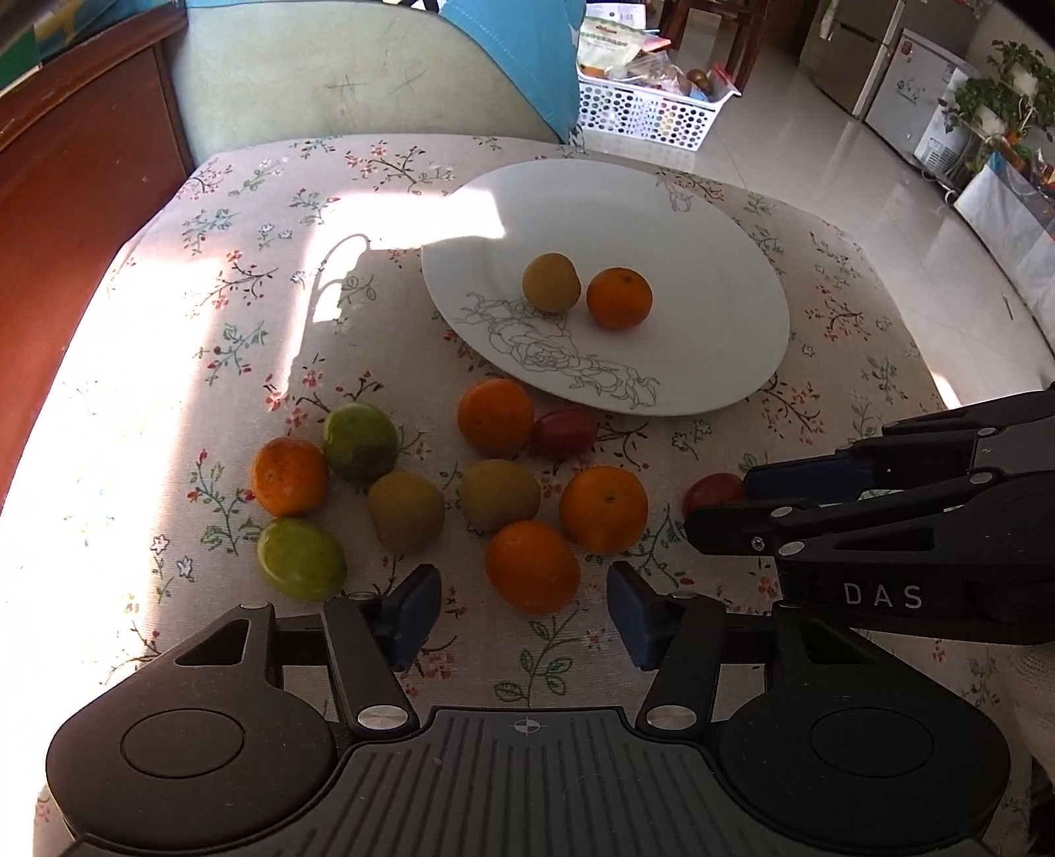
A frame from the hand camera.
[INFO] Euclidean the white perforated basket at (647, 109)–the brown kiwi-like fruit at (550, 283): 1106 millimeters
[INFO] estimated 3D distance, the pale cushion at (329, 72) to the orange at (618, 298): 283 millimeters
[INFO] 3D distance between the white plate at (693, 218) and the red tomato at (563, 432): 193 millimeters
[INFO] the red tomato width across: 26 millimeters
